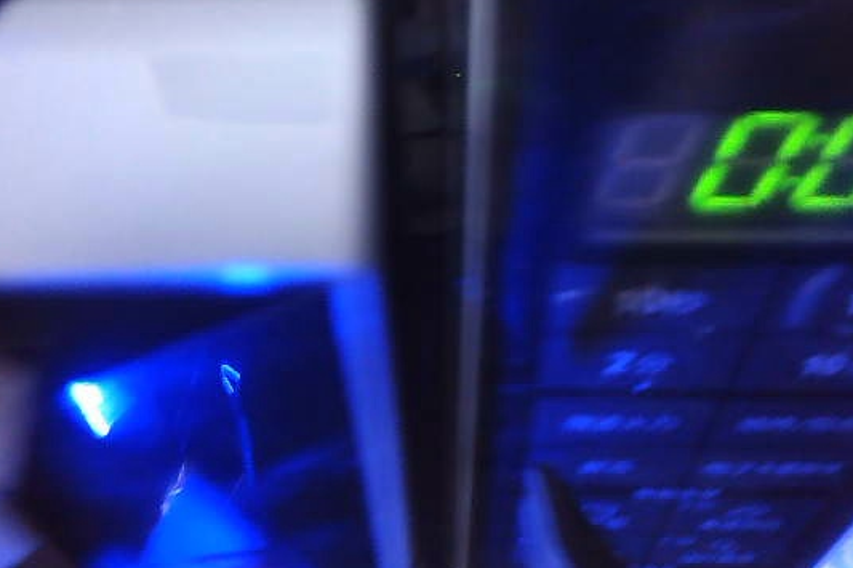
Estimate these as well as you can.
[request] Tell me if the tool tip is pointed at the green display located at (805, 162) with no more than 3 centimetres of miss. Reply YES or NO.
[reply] NO
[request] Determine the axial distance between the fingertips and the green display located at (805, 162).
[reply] 0.7 centimetres
